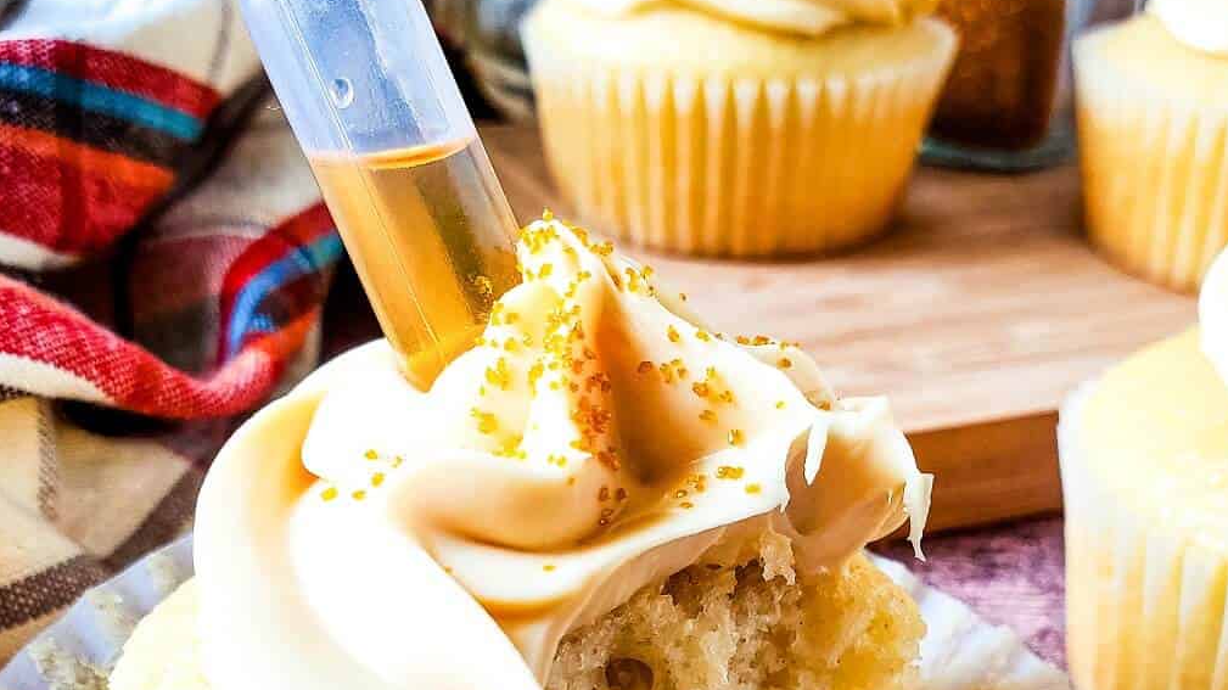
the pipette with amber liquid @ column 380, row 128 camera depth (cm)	21.1
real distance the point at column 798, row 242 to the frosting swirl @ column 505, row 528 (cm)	17.7
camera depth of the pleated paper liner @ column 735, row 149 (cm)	35.2
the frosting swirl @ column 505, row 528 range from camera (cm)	20.0
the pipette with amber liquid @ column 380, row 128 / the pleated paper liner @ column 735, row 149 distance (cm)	14.9
